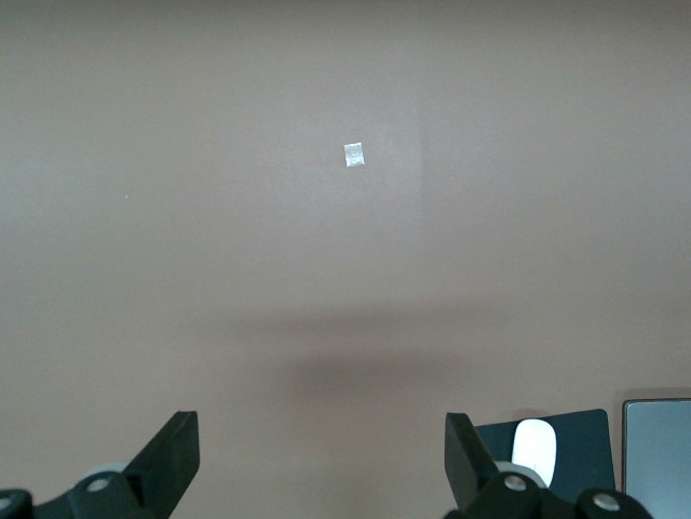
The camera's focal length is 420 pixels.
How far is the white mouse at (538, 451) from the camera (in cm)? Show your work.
True span ≈ 5.9 cm
Endpoints: (513, 448), (555, 454)
Span in the image = √((555 - 513)² + (454 - 448)²) = 42 px
Distance from the camera = focal length · true span / span in the image = 420 · 5.9 / 42 = 59.0 cm
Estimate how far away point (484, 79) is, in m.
0.548
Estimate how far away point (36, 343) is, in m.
0.620
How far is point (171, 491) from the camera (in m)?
0.128
